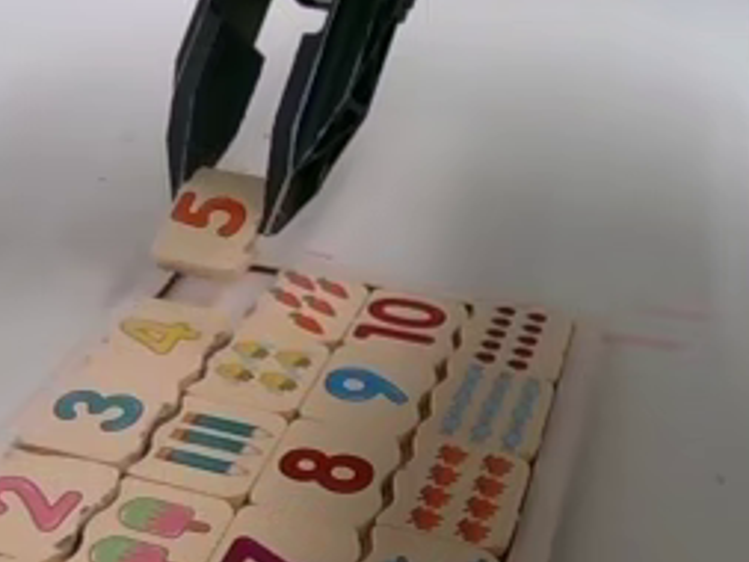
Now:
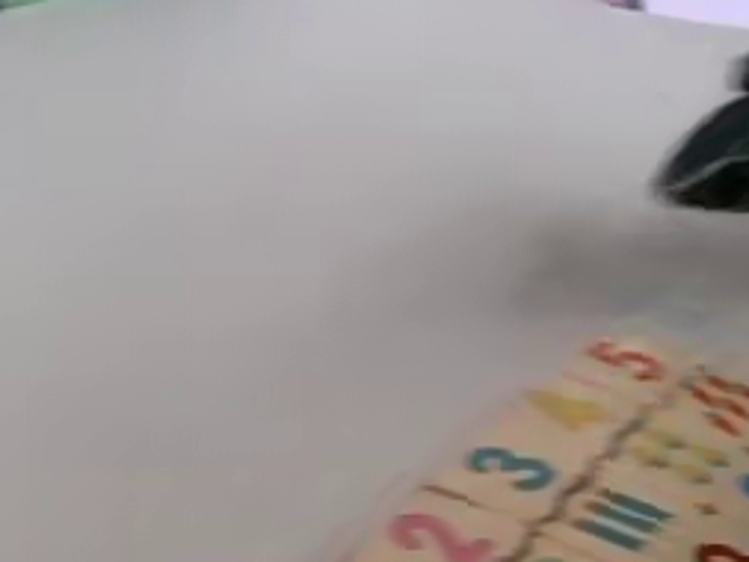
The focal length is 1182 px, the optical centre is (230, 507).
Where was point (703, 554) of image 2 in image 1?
[289, 463]
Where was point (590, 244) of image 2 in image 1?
hidden
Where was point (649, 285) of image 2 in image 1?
hidden
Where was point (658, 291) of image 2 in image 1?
hidden
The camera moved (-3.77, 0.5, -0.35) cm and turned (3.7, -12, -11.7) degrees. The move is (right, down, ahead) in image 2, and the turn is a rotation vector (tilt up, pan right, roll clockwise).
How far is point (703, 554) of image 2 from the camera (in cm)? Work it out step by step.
In image 1: (289, 463)
Lens distortion: small
With the camera's turn undone = (289, 463) rotated by (-3.7, 12, 11.7) degrees = (542, 578)
Shift in x = 542 − 703 = -161 px
Pixels from centre = 542 − 230 = 312 px
Depth = (focal length × move right − pixels from centre × move ahead) / shift = (1182 × (-3.77) − 312 × (-0.35)) / (-161) = (-4456.14 − (-109.2)) / (-161) = -4346.94 / (-161) = 27.0 cm
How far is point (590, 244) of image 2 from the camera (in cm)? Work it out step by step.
In image 1: hidden, so can't triangulate
Depth by eye ≈ 42.1 cm
